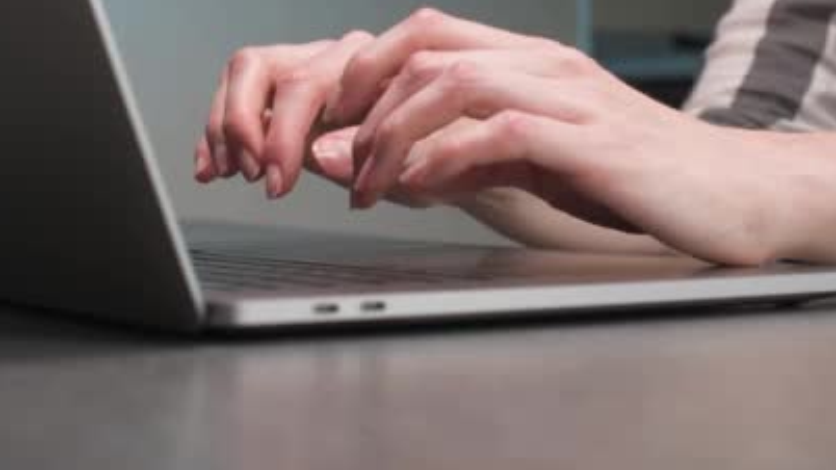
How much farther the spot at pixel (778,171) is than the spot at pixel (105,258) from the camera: seventeen centimetres.
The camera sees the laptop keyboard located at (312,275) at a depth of ninety centimetres.
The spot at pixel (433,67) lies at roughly ninety-five centimetres from the camera.
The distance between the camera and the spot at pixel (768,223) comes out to ninety-four centimetres.
